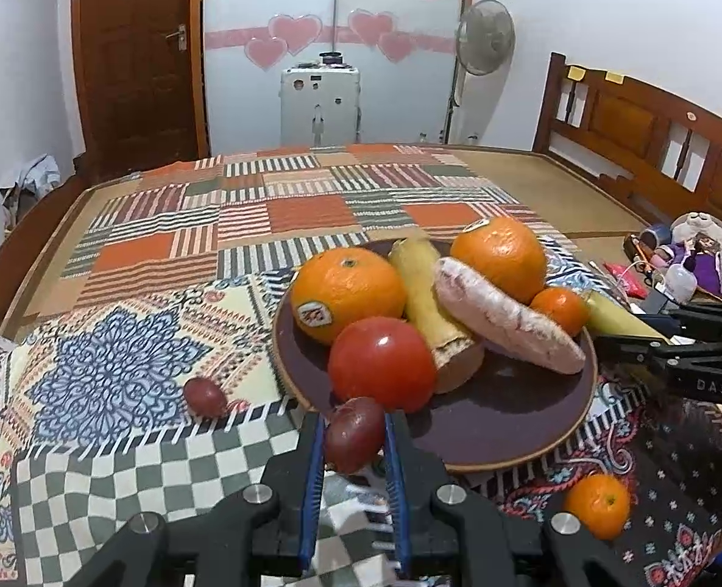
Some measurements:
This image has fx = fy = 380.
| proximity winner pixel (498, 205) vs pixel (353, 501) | pixel (353, 501) |
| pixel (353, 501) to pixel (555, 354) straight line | 12.1 centimeters |
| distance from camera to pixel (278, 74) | 174.1 centimeters |
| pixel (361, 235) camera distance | 74.0 centimeters |
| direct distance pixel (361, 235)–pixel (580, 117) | 126.9 centimeters |
